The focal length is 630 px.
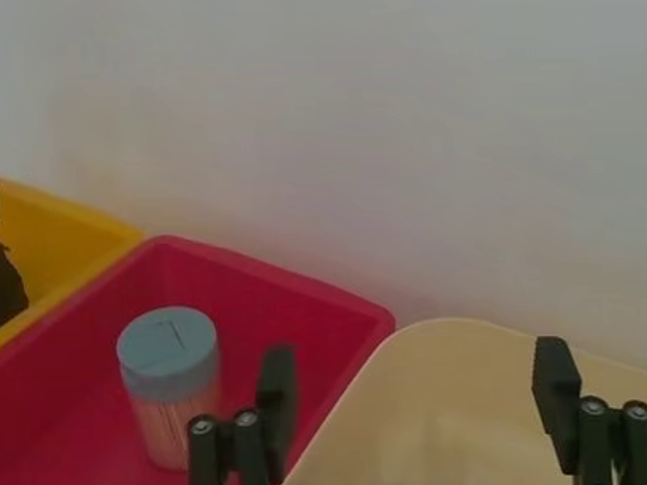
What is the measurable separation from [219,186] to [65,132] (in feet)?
0.518

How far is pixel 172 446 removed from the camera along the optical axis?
348mm

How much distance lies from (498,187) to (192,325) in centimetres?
19.3

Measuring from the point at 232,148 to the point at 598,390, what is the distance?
0.294 metres

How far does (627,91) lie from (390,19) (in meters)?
0.135

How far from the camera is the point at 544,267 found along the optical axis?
381 millimetres

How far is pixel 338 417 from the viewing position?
0.305 metres

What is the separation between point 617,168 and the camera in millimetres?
323

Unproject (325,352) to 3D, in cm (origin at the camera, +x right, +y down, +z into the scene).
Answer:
(0.2, 6.9, 39.6)

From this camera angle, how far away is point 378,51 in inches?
14.31

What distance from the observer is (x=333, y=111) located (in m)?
0.402

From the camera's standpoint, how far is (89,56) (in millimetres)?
483

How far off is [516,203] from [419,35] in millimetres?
115

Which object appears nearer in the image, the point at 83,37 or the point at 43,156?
the point at 83,37

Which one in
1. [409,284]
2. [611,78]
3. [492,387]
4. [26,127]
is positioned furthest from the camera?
[26,127]

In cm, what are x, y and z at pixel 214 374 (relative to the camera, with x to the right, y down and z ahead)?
(-5.6, 7.0, 33.9)

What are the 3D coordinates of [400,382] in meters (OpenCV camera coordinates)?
(0.045, 0.081, 0.360)

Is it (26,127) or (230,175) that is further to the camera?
(26,127)

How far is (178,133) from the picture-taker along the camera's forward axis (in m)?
0.480

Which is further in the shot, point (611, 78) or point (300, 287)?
point (300, 287)

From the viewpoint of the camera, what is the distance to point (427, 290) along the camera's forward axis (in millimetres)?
438

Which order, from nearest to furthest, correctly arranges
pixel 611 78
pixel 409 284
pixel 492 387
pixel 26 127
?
pixel 611 78
pixel 492 387
pixel 409 284
pixel 26 127

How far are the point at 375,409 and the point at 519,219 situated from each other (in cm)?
14.3
